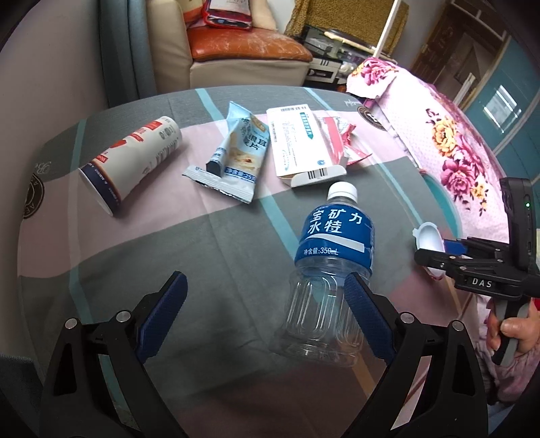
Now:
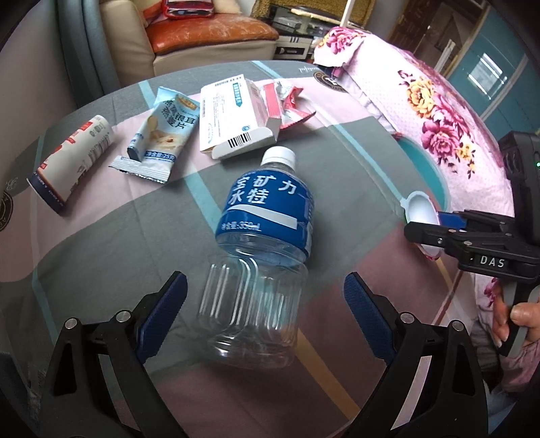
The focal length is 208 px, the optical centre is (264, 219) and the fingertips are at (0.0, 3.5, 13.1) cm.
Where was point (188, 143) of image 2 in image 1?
[262, 165]
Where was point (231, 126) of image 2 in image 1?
[306, 157]
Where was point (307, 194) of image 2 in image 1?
[370, 224]
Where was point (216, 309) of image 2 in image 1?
[302, 318]
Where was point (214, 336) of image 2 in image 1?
[300, 339]
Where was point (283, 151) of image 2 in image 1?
[348, 186]
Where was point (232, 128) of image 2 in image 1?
[308, 160]
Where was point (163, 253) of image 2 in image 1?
[242, 270]
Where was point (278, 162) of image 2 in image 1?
[345, 197]
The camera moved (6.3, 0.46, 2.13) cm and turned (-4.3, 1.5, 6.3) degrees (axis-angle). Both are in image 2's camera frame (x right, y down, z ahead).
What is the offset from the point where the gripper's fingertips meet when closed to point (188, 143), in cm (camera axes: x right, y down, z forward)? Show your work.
Same point in image 1: (262, 165)
Lens distortion: too large to triangulate
Depth ≈ 20.2 cm
Right of the camera ≈ -8.1 cm
Down from the camera ≈ -8.2 cm
From the fingertips = (right, down, depth) − fingertips = (-8.1, -8.2, 20.2) − (0.0, 3.5, 13.1) = (-8.1, -11.7, 7.1) cm
Between the fingers? no
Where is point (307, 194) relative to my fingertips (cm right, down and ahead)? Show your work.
Same point in image 1: (370, 224)
Lens distortion: too large to triangulate
Depth ≈ 13.6 cm
Right of the camera = (x − centre x) × depth ÷ focal length = (307 − 264) × 13.6 ÷ 208 = 2.8 cm
Down from the camera = (y − centre y) × depth ÷ focal length = (194 − 219) × 13.6 ÷ 208 = -1.6 cm
From the fingertips = (right, down, depth) − fingertips = (2.8, -1.6, 13.6) − (0.0, 3.5, 13.1) = (2.8, -5.1, 0.5) cm
Between the fingers? no
